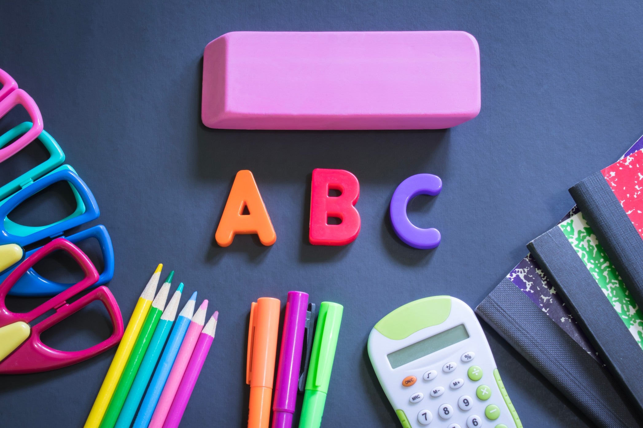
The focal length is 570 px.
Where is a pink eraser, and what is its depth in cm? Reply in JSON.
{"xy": [340, 79], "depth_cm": 25.6}
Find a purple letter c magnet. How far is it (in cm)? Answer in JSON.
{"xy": [400, 210], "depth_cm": 25.6}
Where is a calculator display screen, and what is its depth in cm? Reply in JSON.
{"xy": [427, 346], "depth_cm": 24.4}
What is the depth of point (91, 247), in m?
0.259
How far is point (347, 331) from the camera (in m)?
0.252
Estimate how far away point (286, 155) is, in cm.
26.7
